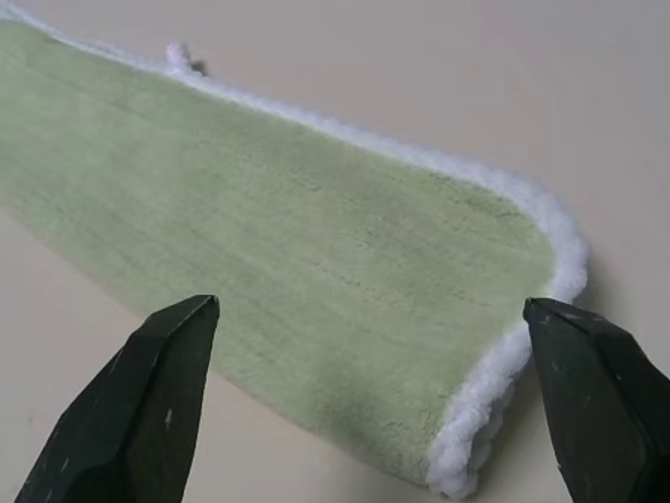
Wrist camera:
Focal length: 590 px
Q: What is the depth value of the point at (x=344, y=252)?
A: about 19.1 cm
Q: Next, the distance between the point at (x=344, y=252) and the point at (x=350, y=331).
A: about 2.8 cm
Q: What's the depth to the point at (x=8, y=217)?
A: about 23.7 cm
